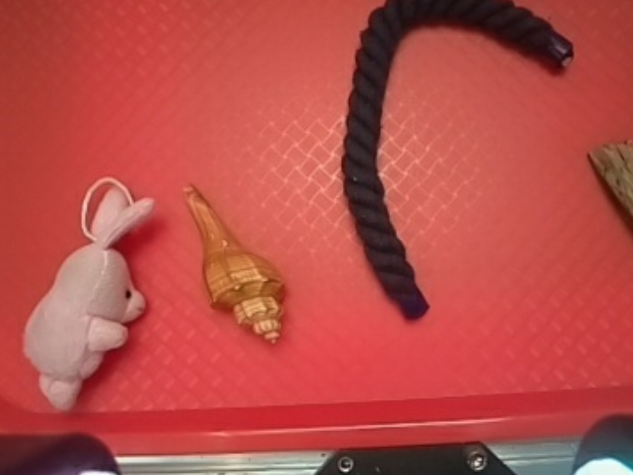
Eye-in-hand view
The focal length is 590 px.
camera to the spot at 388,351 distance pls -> 28.6 cm
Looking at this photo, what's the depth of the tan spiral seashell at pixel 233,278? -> 27.7 cm
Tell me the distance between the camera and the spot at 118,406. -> 28.7 cm
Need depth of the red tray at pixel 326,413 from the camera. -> 27.6 cm
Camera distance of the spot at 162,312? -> 29.3 cm
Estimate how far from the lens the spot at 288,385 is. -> 28.6 cm
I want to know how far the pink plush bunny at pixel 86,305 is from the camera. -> 26.9 cm
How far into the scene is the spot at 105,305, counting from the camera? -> 27.3 cm
